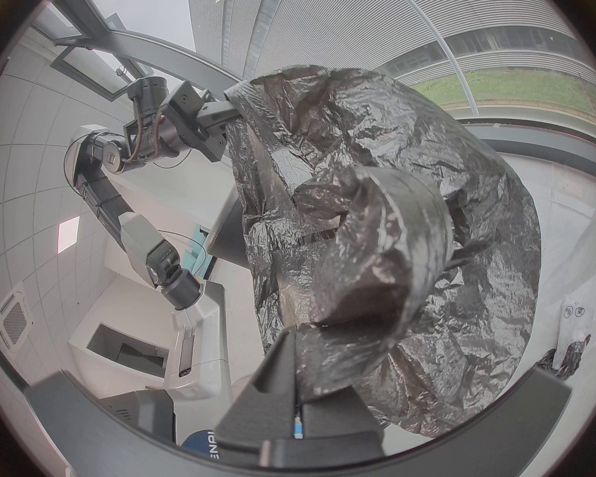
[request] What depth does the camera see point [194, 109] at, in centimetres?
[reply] That's 14.3 centimetres.
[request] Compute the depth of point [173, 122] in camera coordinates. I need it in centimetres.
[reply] I'd estimate 13.3 centimetres.
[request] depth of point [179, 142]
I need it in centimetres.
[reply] It's roughly 16.8 centimetres from the lens.
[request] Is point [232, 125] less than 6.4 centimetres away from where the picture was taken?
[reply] nope
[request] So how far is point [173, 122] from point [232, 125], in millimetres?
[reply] Somewhere around 66 millimetres.
